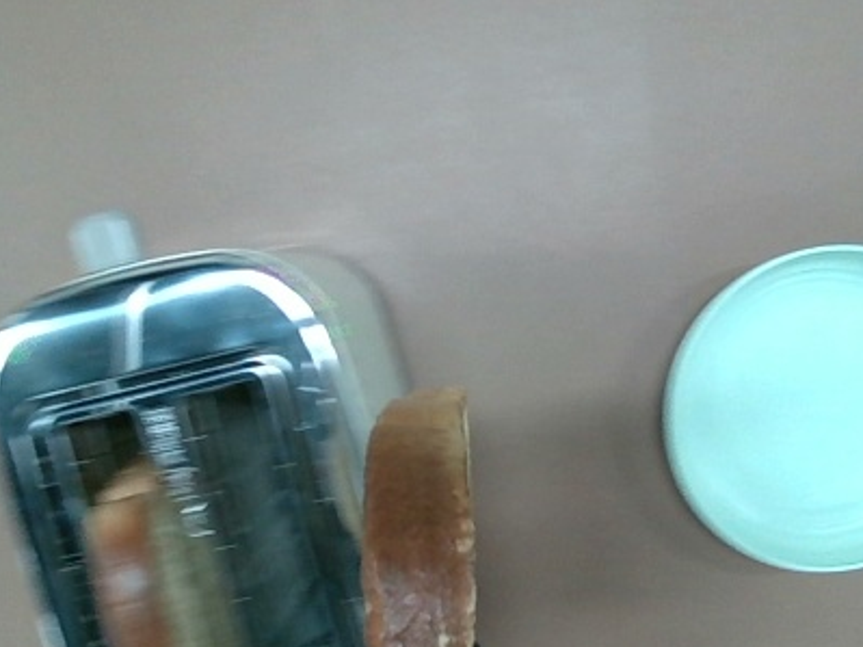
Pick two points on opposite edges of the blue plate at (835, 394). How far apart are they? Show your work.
True size ≈ 19.8 cm
Opposite edges: (833, 247), (833, 570)
Apparent size = 570 - 247 = 323 px
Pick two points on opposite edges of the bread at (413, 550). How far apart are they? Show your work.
True size ≈ 1.9 cm
Opposite edges: (364, 550), (474, 550)
Apparent size = 474 - 364 = 110 px
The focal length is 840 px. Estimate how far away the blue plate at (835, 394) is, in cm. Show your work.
Distance from the camera = focal length * true size / apparent size = 840 * 19.8 / 323 = 51.5 cm
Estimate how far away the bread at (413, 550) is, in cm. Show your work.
Distance from the camera = focal length * true size / apparent size = 840 * 1.9 / 110 = 14.5 cm
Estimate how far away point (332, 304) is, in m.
0.385
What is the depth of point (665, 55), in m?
0.496
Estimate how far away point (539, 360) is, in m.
0.523
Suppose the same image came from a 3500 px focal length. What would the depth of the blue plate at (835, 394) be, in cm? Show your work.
Distance from the camera = focal length * true size / apparent size = 3500 * 19.8 / 323 = 214.6 cm
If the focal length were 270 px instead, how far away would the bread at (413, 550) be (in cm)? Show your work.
Distance from the camera = focal length * true size / apparent size = 270 * 1.9 / 110 = 4.7 cm
